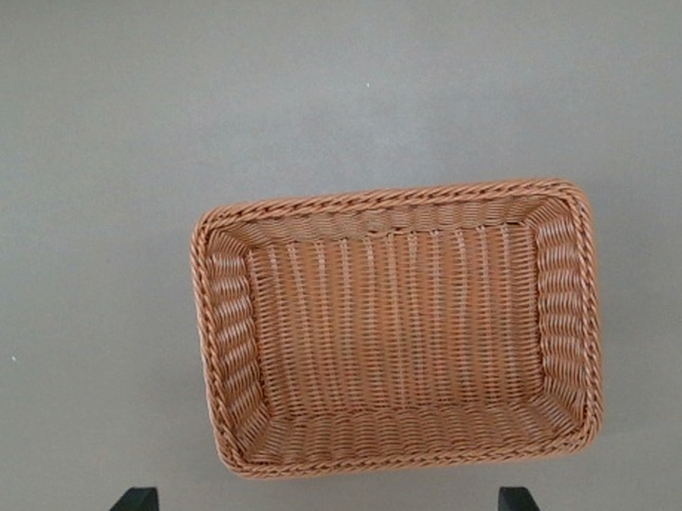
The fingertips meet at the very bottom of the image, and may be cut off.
0.9 m forward along the gripper axis — would that still leave it short of the basket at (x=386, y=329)? -> no
Which way should the end effector shift to line up with the basket, left or right? -> right
